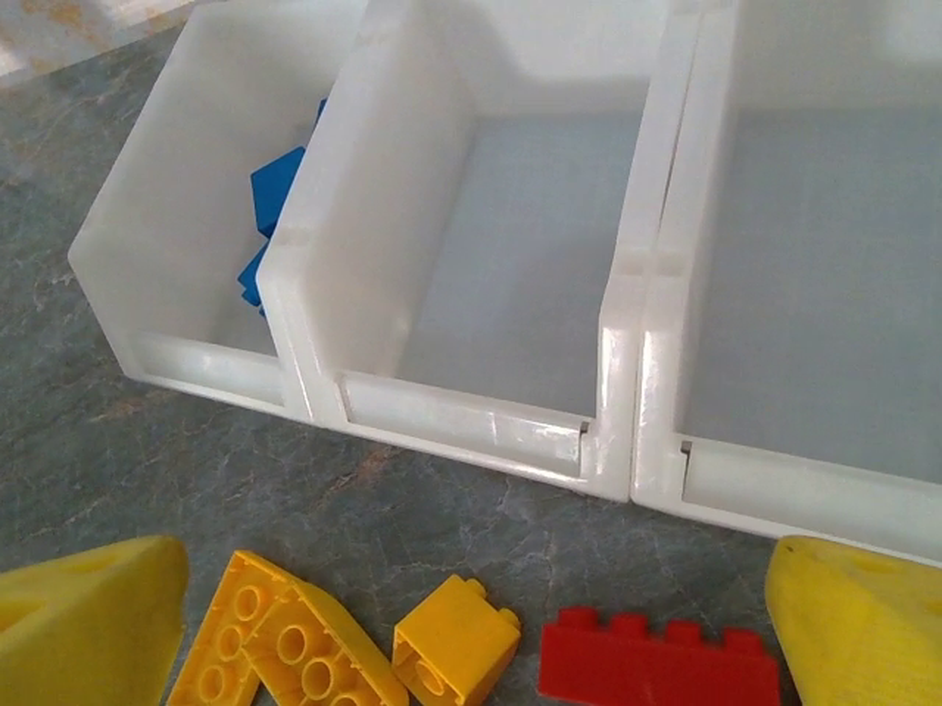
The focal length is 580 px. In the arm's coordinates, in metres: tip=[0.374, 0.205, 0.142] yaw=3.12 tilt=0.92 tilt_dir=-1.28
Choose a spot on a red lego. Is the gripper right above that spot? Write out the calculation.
Red lego: pixel (615, 665)
Where the gripper would land: (612, 580)
Gap right in the image ~ 0.004 m
Gap up in the image ~ -0.024 m
Image right, in the arm's axes = (cos(yaw), sin(yaw)) = (cos(3.12), sin(3.12)) = (-1.000, 0.022)
Image up, in the arm's axes = (-sin(yaw), cos(yaw)) = (-0.022, -1.000)
Move = gap right * image right + gap up * image up = 0.004 * (-1.000, 0.022) + (-0.024) * (-0.022, -1.000) = (-0.003, 0.024) m
Goal = tip + move = (0.374, 0.205) + (-0.003, 0.024) = (0.371, 0.229) m
Distance to move = sqrt((-0.003)**2 + 0.024**2) = 0.024 m
Lined up (within 0.02 m)? 0.024 >= 0.02, so no
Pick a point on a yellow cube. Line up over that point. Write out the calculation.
Yellow cube: pixel (457, 643)
Where the gripper would land: (612, 580)
Gap right in the image ~ -0.048 m
Gap up in the image ~ -0.019 m
Image right, in the arm's axes = (cos(yaw), sin(yaw)) = (cos(3.12), sin(3.12)) = (-1.000, 0.022)
Image up, in the arm's axes = (-sin(yaw), cos(yaw)) = (-0.022, -1.000)
Move = gap right * image right + gap up * image up = -0.048 * (-1.000, 0.022) + (-0.019) * (-0.022, -1.000) = (0.048, 0.018) m
Goal = tip + move = (0.374, 0.205) + (0.048, 0.018) = (0.422, 0.223) m
Distance to move = sqrt(0.048**2 + 0.018**2) = 0.051 m
Lined up to begin with (within 0.02 m)? 0.051 >= 0.02, so no
